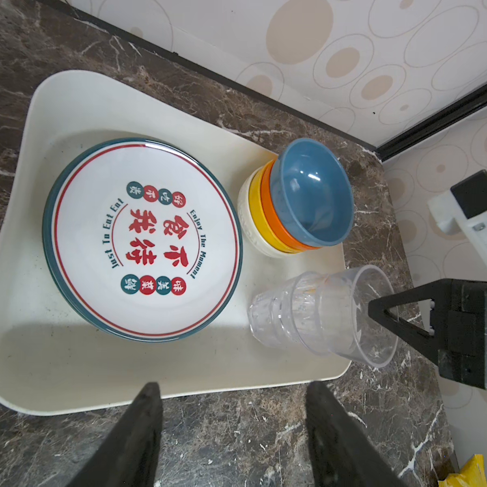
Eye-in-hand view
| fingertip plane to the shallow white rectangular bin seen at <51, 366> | 10 centimetres |
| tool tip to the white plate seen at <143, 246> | 22 centimetres |
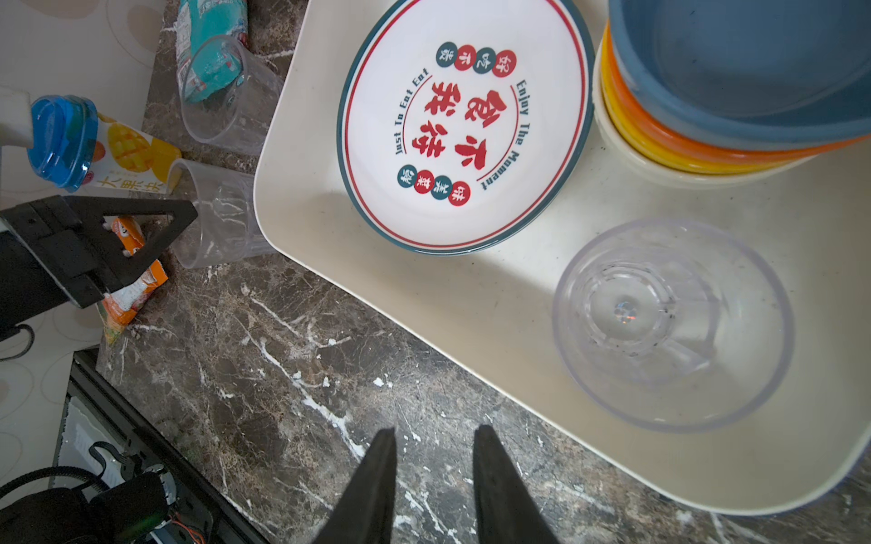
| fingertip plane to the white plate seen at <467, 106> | 20 centimetres |
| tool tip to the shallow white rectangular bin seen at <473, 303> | 16 centimetres |
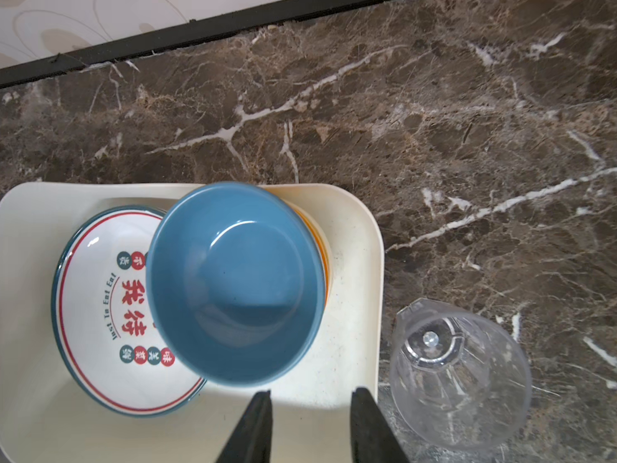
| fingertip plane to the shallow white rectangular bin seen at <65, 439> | 12 centimetres |
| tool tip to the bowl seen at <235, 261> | 13 centimetres |
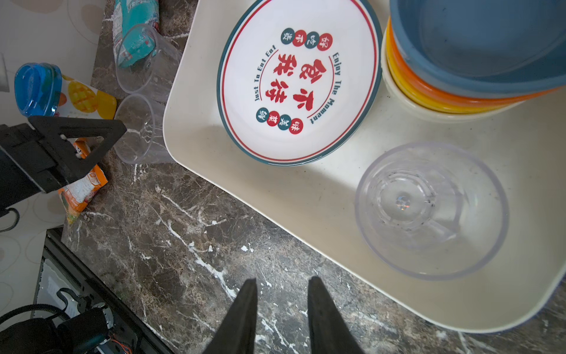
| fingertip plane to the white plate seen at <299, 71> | 20 centimetres |
